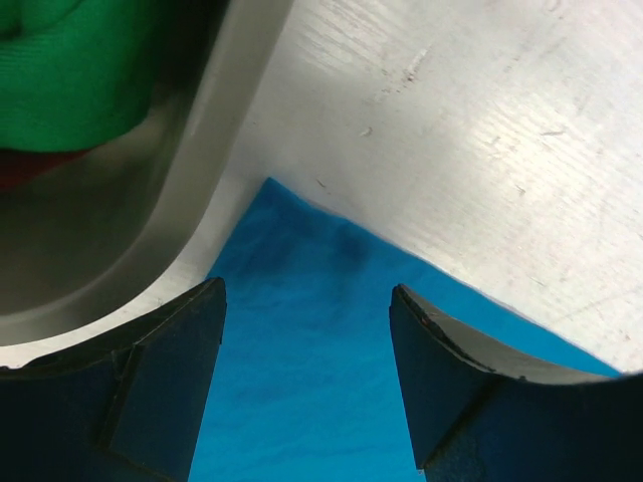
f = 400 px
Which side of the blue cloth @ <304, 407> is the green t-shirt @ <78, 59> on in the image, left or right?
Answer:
left
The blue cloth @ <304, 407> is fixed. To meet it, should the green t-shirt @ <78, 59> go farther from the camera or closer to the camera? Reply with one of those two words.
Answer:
farther
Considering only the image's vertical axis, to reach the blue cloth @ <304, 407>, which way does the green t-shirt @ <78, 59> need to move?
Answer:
down
